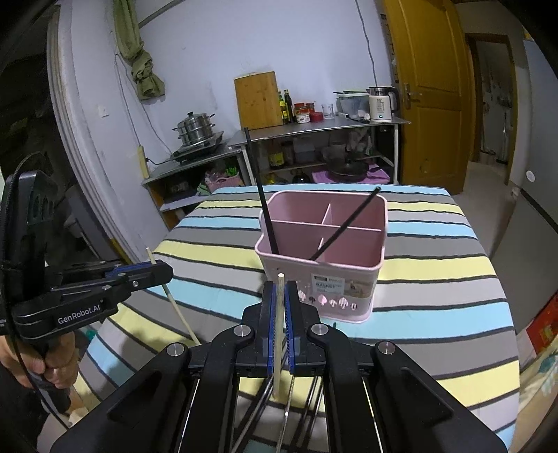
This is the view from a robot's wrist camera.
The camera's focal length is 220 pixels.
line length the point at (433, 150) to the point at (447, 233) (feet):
4.8
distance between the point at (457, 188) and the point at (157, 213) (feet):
8.6
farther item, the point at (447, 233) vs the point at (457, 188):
point at (457, 188)
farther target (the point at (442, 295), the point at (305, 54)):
point at (305, 54)
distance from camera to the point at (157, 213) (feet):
4.6
